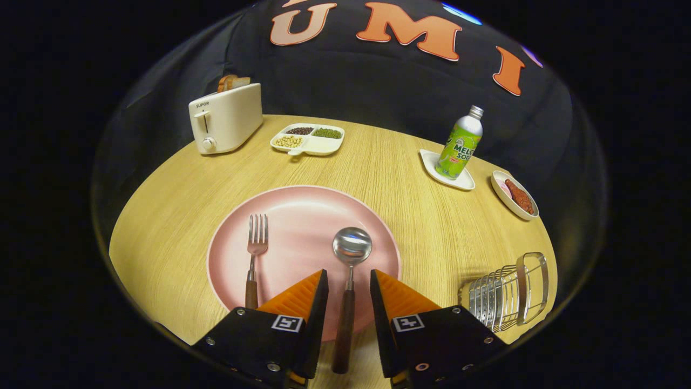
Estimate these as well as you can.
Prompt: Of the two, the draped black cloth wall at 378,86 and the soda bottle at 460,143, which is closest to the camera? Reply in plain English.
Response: The soda bottle is in front.

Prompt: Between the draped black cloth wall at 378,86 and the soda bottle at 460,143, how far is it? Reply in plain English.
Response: 38.9 centimetres or so.

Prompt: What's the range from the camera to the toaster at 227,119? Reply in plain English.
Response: I'd say 24.9 centimetres.

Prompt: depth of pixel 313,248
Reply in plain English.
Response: Estimated at 18.6 centimetres.

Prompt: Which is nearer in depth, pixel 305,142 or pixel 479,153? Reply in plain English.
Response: Closer: pixel 305,142

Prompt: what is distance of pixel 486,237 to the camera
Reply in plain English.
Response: Its depth is about 23.5 centimetres.

